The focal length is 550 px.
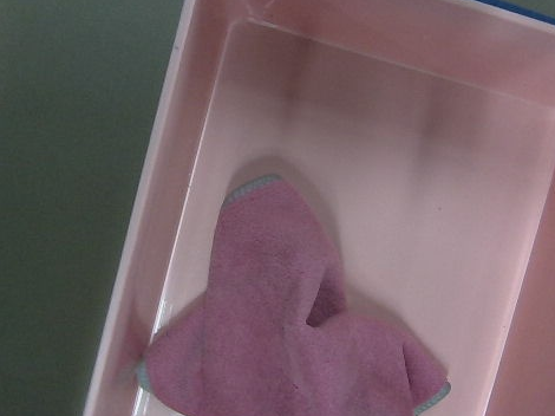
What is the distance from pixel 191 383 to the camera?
31.5cm

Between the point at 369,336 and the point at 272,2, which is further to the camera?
the point at 369,336

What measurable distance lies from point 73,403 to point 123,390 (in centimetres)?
6.5

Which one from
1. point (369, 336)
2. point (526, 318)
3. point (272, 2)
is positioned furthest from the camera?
point (526, 318)

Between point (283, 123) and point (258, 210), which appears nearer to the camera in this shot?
point (258, 210)

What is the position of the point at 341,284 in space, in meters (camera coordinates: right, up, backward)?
(0.038, -0.045, -0.323)

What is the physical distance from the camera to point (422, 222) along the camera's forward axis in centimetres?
34.1

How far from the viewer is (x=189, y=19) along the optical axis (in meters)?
0.227

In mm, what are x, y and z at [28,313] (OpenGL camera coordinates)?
(-150, -64, -337)

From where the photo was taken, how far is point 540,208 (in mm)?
343

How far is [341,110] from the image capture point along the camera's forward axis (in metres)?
0.332

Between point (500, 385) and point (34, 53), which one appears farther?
point (500, 385)

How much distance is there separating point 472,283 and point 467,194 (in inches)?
2.26

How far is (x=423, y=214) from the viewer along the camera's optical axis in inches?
13.42

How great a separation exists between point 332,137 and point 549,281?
158mm

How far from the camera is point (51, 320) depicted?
0.338 meters

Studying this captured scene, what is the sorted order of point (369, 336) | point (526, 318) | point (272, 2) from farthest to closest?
point (526, 318), point (369, 336), point (272, 2)

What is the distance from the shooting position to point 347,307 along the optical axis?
0.340 meters

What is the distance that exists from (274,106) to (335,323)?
0.133m

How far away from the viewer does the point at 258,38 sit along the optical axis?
326mm

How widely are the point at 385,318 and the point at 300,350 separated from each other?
0.257 feet

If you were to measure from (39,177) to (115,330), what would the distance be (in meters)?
0.135

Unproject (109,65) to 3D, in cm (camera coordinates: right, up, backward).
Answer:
(-9.9, 8.4, -32.6)
